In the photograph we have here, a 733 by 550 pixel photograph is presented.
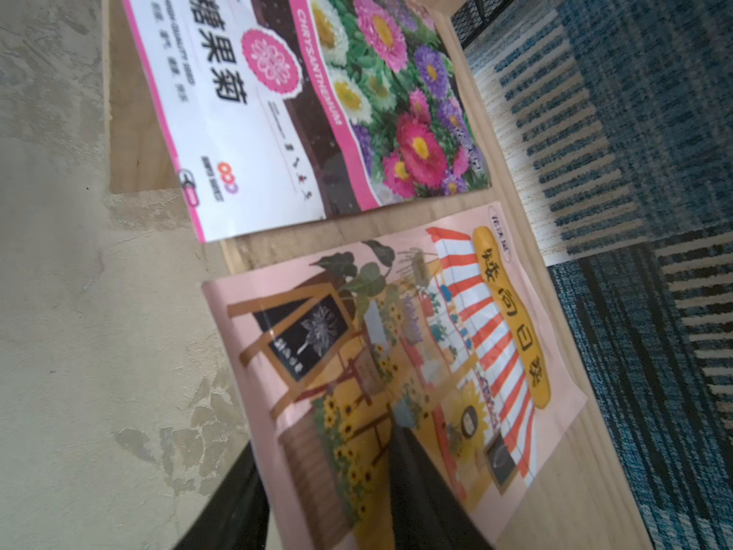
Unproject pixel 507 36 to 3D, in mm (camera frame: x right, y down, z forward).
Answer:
(141, -228, 333)

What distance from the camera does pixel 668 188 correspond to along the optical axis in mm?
291

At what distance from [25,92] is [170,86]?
0.878 feet

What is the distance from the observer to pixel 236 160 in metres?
0.09

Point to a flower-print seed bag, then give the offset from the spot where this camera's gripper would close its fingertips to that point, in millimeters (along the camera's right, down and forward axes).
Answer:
(326, 105), offset (-5, -110, 22)

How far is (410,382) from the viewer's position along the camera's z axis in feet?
0.36

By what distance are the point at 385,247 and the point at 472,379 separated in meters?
0.06

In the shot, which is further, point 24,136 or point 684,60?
point 684,60

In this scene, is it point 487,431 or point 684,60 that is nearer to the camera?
point 487,431

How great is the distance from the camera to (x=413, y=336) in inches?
4.67

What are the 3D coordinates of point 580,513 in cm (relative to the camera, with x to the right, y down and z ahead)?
(10.8, 11.4, 17.3)

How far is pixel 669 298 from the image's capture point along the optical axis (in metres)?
0.31

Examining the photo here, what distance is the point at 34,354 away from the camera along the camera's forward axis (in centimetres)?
18.8

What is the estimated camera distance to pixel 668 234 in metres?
0.30

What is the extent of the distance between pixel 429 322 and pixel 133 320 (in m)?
0.24

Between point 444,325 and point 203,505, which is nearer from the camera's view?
point 444,325

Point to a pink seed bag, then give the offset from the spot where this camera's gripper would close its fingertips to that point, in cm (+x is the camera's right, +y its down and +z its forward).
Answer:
[422, 333], offset (3.1, -2.9, 2.7)

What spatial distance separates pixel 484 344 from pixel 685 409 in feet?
1.02

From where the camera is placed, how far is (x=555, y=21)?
1.004ft
